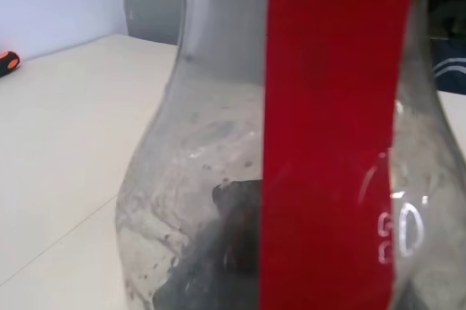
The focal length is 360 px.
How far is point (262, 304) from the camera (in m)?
0.080
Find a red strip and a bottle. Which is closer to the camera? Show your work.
Red strip: at (337, 29), depth ≈ 8.4 cm
Bottle: at (200, 225), depth ≈ 17.3 cm
Compare the depths: 8.4 < 17.3
Answer: red strip
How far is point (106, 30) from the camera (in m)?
0.748
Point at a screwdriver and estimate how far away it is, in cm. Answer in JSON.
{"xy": [7, 61], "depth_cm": 54.6}
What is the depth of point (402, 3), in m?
0.085
